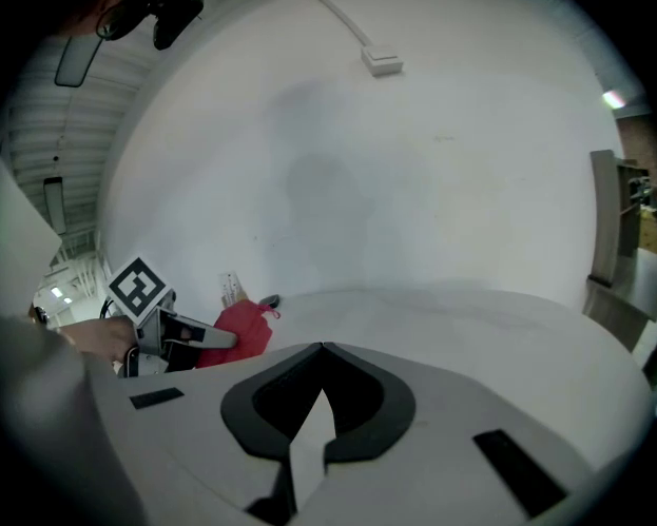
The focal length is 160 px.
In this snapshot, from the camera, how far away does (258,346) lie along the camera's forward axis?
9.00 inches

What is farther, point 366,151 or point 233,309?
point 366,151

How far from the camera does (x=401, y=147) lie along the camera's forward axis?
1.006ft

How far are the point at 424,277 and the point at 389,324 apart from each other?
197 millimetres

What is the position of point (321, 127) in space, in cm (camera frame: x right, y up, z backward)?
(-1.8, 34.1, -32.7)

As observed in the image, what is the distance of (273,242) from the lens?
1.473ft

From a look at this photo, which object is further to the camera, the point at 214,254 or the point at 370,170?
the point at 214,254

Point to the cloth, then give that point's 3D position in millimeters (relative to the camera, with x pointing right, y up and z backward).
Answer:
[235,331], at (-146, -109, -220)

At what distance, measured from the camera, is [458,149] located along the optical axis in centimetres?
27.3

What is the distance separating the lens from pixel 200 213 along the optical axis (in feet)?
1.566

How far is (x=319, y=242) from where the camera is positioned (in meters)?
0.419

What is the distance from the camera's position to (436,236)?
1.142 feet

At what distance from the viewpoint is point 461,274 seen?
1.169 feet

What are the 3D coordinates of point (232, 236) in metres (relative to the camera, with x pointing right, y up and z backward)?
(-0.315, 0.086, -0.474)

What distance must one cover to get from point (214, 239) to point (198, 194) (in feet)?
0.595

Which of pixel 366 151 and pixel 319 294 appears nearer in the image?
pixel 366 151

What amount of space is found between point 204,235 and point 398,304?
0.663m

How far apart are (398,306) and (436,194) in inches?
10.91
